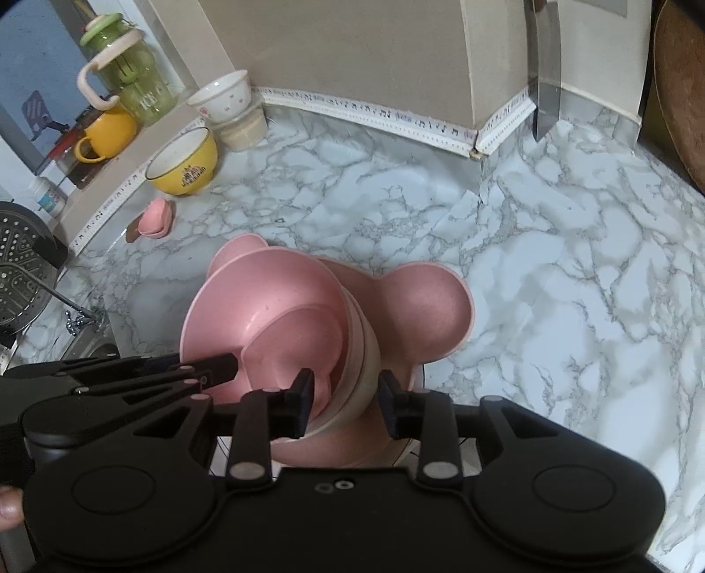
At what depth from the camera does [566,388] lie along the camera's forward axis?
8.61 inches

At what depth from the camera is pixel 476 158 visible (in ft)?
0.947

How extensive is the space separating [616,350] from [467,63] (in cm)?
28.3

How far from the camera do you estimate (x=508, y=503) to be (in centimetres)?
4.4

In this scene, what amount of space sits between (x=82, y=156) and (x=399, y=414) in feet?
2.042

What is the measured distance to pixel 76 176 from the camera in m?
0.426

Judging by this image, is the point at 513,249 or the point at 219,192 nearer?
the point at 513,249

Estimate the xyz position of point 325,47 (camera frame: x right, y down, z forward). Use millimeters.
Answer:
(-23, -304, 316)

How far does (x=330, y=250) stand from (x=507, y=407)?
0.289 meters

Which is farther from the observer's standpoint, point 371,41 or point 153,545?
point 371,41

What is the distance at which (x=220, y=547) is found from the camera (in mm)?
37

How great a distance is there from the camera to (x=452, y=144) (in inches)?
11.96

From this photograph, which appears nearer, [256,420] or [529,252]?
[256,420]

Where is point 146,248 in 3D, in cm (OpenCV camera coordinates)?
(-32.5, -8.1, 47.0)

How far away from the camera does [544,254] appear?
0.279 metres

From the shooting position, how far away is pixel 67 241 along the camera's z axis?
0.449 metres

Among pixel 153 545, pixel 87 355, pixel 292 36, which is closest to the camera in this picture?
pixel 153 545

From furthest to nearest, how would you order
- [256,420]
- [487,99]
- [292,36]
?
[292,36], [487,99], [256,420]

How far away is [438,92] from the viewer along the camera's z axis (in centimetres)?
27.1

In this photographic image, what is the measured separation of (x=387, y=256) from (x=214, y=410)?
0.262 m

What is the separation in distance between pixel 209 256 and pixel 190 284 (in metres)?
0.044

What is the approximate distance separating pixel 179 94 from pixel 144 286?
0.408m

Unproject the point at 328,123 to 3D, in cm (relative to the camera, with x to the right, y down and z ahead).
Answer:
(-2.2, -25.0, 42.7)
